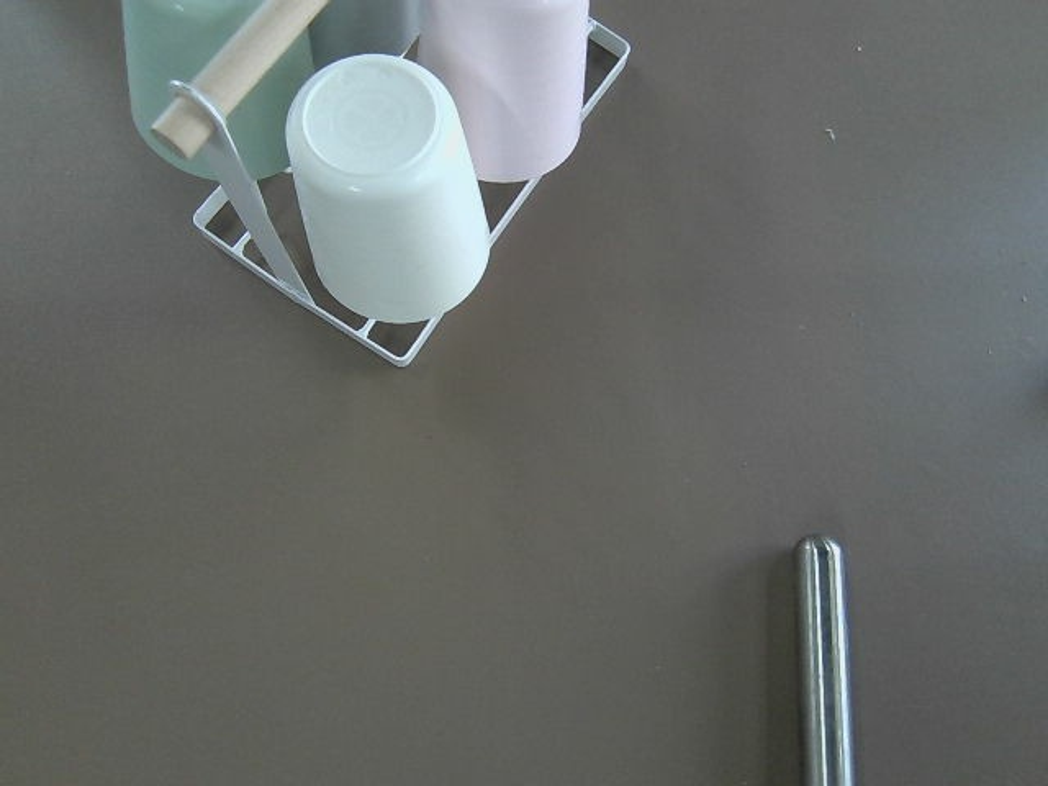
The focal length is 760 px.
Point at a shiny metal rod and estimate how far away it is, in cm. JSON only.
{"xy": [821, 557], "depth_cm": 38.2}
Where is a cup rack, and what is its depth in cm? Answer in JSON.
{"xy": [252, 230], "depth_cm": 31.9}
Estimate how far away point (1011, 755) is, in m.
0.39
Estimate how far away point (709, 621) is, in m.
0.39
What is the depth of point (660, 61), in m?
0.45
